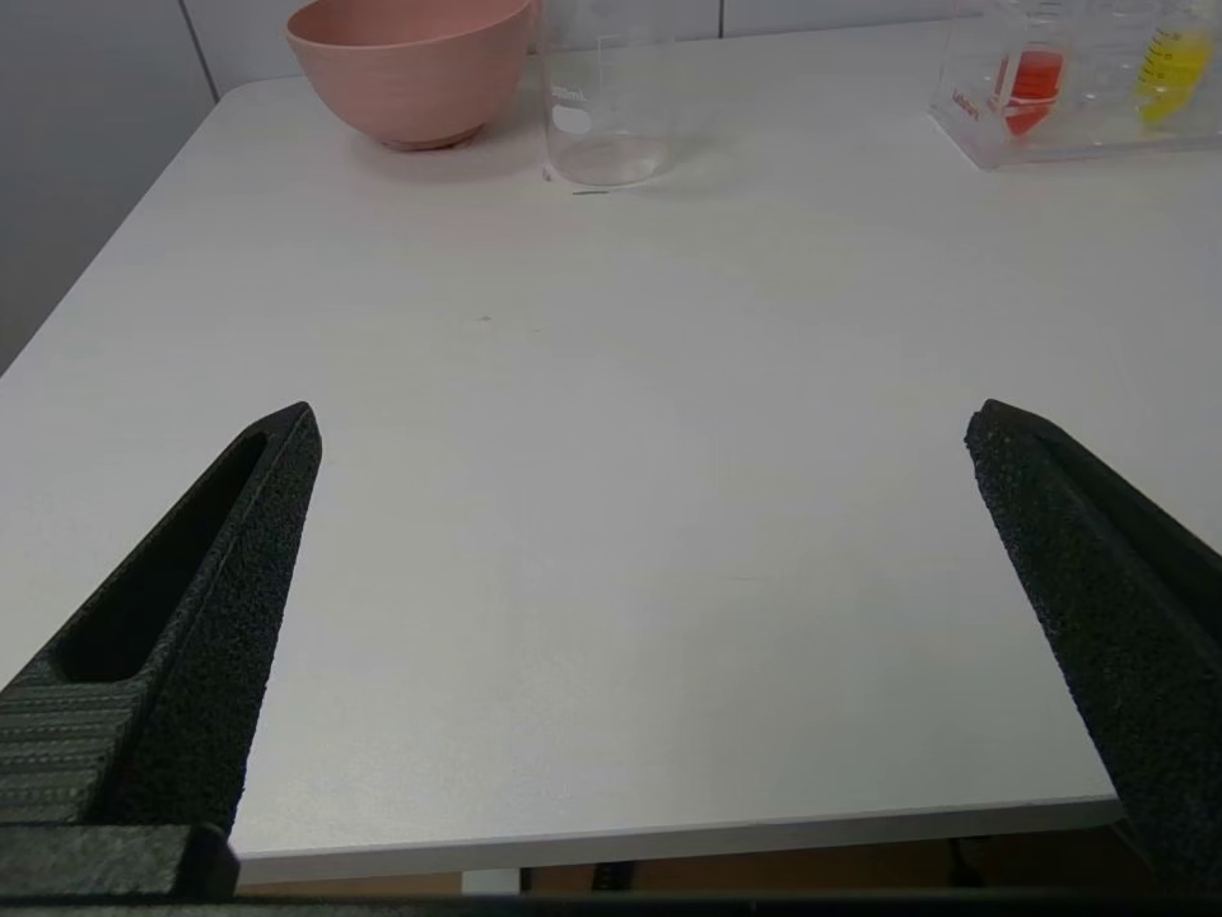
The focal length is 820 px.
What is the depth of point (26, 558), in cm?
29.4
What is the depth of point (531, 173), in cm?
47.2
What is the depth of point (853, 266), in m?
0.38
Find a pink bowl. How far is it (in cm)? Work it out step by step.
Pixel: (415, 61)
Edge pixels: (306, 75), (521, 75)
Apparent span = 521 - 306 = 215 px
Real span ≈ 12.5 cm
Depth = focal length · real span / apparent span = 820 · 12.5 / 215 = 47.7 cm
